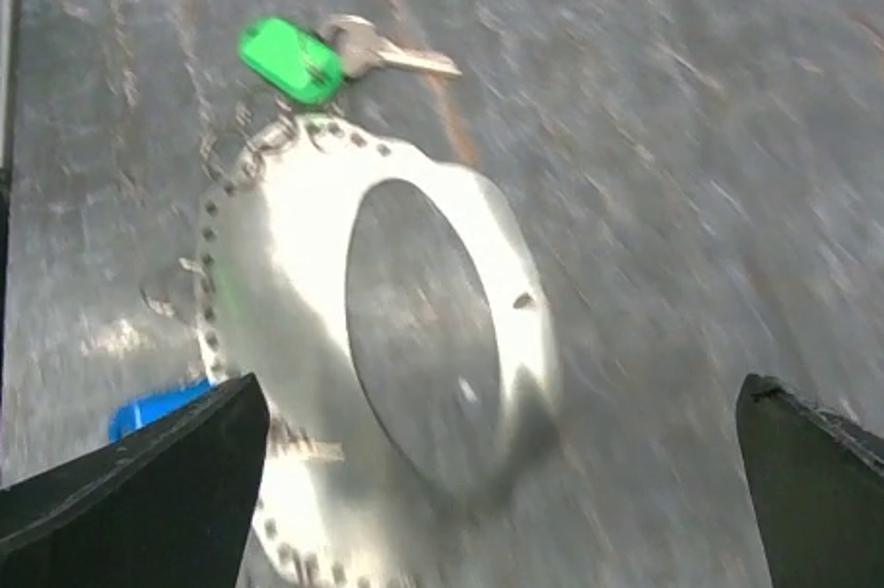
How far does the hand have to reach forward to get level with the small silver metal key seen at column 350, row 33? Report lengths in centimeters.
19.4 cm in the pointing direction.
Where does the small silver metal key seen at column 350, row 33 sit laterally compared with the fingertips? Report lengths in centimeters.
About 5.8 cm to the left.
The green key seen at column 286, row 55, left of the hand or right of it?
Hmm, left.
Estimate how much forward motion is left before the fingertips come level with the green key seen at column 286, row 55. Report lengths in centimeters.
Roughly 18.1 cm.
